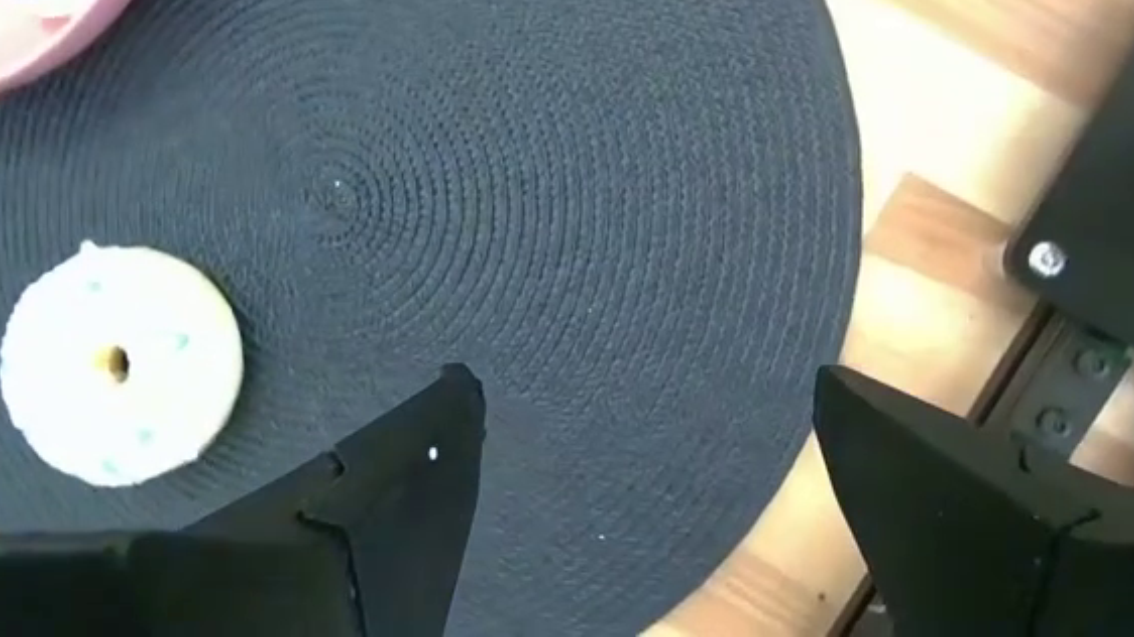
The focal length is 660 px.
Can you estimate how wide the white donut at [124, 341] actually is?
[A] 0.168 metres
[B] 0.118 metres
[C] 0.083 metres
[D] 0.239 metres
C

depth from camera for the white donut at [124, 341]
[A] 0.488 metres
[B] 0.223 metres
B

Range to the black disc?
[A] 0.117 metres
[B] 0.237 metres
B

